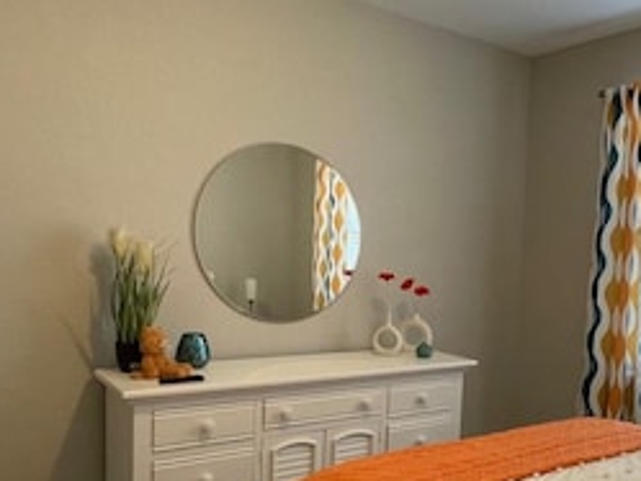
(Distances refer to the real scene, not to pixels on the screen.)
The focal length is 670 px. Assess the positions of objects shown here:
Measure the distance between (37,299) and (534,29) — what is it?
264 cm

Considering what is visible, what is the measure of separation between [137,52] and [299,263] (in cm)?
108

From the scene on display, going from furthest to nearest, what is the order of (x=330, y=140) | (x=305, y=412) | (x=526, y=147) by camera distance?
(x=526, y=147) > (x=330, y=140) > (x=305, y=412)

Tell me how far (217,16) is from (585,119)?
1.93m

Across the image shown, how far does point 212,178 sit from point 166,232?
30 centimetres

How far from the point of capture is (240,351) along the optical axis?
307 cm

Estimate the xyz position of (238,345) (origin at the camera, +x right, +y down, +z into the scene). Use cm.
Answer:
(-34, 48, 306)

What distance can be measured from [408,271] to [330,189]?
0.60 meters

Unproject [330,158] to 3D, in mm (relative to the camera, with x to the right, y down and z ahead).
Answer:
(76, -379, 3313)

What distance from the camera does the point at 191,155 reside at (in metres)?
2.98

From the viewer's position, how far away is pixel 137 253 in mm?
2716

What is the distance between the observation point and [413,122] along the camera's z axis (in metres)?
3.54

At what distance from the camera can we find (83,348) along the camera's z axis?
275 centimetres

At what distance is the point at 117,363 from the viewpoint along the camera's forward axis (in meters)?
2.78

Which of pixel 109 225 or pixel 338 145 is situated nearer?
pixel 109 225

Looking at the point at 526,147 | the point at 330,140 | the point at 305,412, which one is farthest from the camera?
the point at 526,147

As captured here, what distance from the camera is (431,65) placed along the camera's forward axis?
3594 millimetres

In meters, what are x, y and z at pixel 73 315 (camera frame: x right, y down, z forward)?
(-0.90, 0.30, 2.74)

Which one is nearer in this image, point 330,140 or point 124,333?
point 124,333

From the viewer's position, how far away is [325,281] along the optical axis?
10.8ft

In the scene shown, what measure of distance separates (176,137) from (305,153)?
0.59 meters

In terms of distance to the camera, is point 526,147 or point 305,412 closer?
point 305,412

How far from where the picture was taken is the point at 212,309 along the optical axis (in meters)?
3.01
